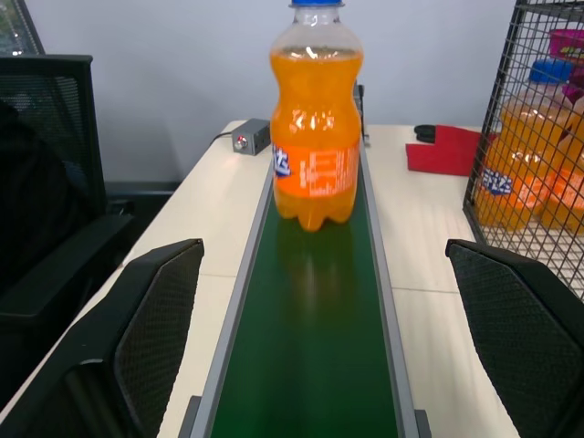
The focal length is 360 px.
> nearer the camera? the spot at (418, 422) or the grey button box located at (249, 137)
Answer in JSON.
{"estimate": "spot at (418, 422)"}
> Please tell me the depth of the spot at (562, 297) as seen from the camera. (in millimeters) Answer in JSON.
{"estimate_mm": 66}
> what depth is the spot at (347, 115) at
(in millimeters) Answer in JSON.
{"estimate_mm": 240}
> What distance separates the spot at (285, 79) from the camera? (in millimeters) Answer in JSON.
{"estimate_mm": 234}
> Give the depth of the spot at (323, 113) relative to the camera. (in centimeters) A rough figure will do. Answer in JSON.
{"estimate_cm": 23}
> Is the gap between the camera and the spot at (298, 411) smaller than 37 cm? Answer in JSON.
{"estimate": true}
